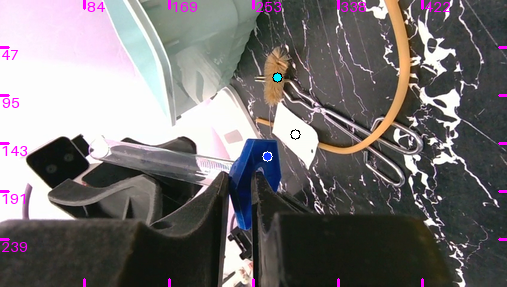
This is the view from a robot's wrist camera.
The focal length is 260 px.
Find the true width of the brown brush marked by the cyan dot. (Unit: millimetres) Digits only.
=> 26
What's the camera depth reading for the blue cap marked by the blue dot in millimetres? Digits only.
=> 158
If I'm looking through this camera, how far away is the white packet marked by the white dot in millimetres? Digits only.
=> 386
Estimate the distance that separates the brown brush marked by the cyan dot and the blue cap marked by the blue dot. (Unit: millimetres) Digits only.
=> 192
